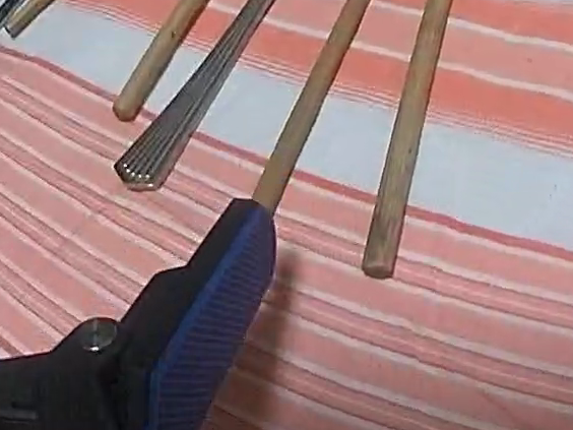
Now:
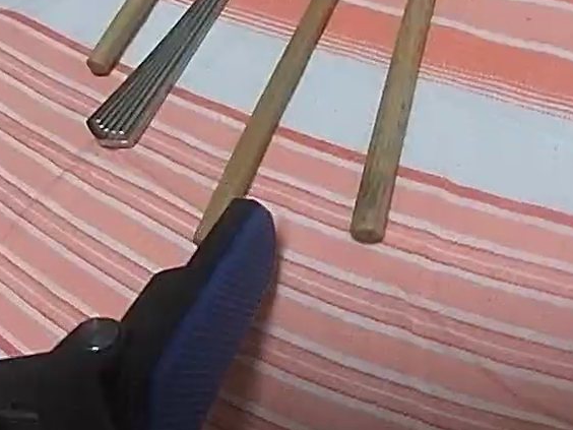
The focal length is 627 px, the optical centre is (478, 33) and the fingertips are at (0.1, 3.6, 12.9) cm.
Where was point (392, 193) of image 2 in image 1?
[401, 231]
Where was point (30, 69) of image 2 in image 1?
[58, 114]
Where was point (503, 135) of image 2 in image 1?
[505, 175]
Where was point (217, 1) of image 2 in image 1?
[235, 47]
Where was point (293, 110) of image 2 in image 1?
[308, 153]
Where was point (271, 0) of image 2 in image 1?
[286, 47]
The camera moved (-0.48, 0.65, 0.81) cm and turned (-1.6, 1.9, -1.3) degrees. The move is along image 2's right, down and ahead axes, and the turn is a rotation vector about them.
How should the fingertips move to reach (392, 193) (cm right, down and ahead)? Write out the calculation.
In image 1: (401, 231)
Lens distortion: too large to triangulate
Depth by eye: about 12.6 cm
Right of the camera = (x - centre x) * depth / focal length = (392 - 478) * 12.6 / 627 = -1.7 cm
Down from the camera = (y - centre y) * depth / focal length = (193 - 33) * 12.6 / 627 = 3.2 cm
Offset = (right, down, depth) - fingertips = (-1.7, 3.2, 12.6) - (0.1, 3.6, 12.9) = (-1.8, -0.4, -0.3) cm
If I closed now, would that point be between the fingertips? yes
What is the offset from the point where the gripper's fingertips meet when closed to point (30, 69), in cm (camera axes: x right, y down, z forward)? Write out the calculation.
In image 1: (58, 114)
Lens distortion: too large to triangulate
Depth by eye: about 14.1 cm
Right of the camera: about -12.4 cm
Down from the camera: about 1.0 cm
Offset = (right, down, depth) - fingertips = (-12.4, 1.0, 14.1) - (0.1, 3.6, 12.9) = (-12.5, -2.6, 1.2) cm
If I closed now, would that point be between the fingertips? no
